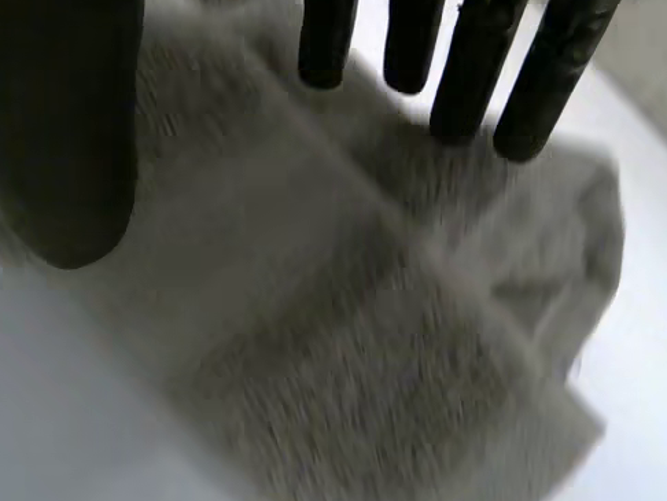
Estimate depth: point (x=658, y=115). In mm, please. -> 512 mm
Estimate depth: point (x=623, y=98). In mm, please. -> 518 mm
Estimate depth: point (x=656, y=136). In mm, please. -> 511 mm
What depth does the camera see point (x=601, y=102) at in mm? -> 485 mm
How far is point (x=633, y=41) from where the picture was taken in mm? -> 500 mm
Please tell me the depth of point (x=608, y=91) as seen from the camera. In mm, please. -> 508 mm
